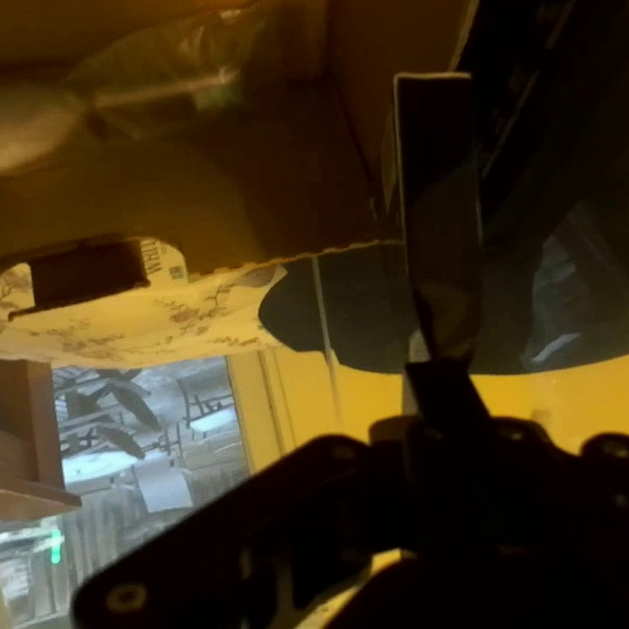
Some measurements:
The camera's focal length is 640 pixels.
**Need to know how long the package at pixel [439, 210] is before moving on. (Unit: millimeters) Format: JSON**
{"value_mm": 73}

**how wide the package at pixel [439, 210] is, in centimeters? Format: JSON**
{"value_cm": 2.0}

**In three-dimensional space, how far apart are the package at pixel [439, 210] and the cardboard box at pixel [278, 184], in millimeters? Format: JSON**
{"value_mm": 158}

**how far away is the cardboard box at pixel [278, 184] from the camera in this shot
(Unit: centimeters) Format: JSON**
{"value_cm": 30.9}

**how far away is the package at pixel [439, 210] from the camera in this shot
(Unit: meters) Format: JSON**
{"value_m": 0.165}

